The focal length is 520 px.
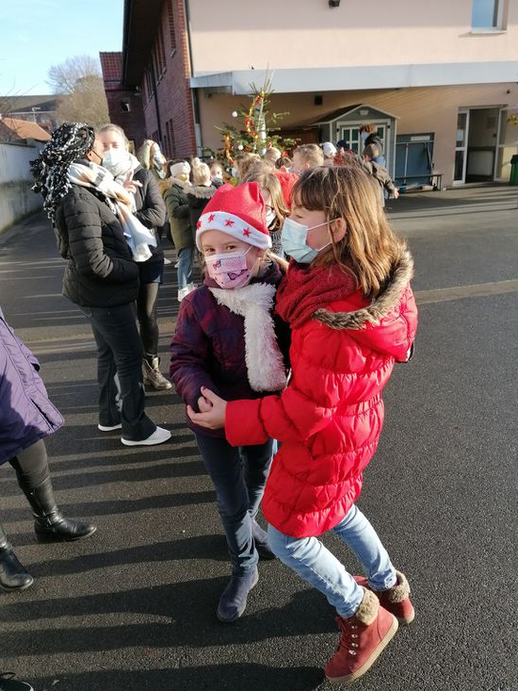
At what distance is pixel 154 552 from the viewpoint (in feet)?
8.79

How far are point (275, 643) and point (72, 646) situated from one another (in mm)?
841

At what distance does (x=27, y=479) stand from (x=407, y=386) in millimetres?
2975

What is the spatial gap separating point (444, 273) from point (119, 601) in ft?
21.6

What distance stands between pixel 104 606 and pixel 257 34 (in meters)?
15.0

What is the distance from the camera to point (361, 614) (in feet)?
6.32

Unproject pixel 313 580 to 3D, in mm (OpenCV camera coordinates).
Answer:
(194, 841, 1891)

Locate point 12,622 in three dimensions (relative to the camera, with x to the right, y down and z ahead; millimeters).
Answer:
(-1078, 1211, 2301)

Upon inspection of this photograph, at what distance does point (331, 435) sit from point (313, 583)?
2.03ft

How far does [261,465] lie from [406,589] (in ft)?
2.62

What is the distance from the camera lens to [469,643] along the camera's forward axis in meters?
2.08

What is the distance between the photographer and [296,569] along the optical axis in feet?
6.24

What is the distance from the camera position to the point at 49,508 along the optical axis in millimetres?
2689

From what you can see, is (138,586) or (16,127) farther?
(16,127)

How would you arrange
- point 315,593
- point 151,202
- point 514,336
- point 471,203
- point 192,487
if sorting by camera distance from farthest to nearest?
point 471,203 → point 514,336 → point 151,202 → point 192,487 → point 315,593

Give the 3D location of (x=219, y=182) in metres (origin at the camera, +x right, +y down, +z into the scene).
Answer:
(-0.60, -2.49, 7.98)

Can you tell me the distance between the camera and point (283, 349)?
81.1 inches

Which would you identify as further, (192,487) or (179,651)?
(192,487)

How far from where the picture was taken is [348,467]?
177 centimetres

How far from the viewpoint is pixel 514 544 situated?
257cm

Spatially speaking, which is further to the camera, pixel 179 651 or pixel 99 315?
pixel 99 315

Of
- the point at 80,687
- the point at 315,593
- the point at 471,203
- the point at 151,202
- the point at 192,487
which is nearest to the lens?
the point at 80,687

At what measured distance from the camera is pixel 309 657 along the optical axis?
6.78ft
